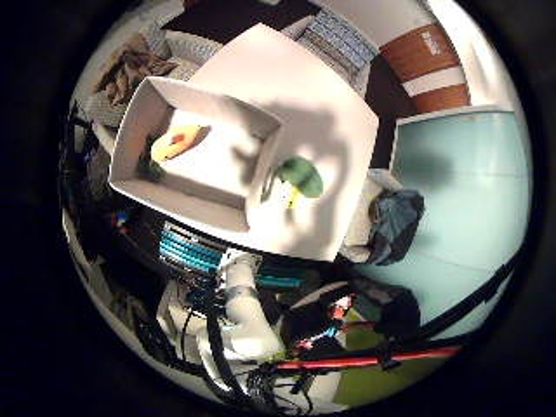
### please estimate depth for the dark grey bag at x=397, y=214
Around 110.0cm

